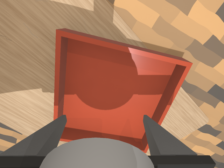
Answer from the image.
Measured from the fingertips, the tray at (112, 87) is 4.1 cm away.
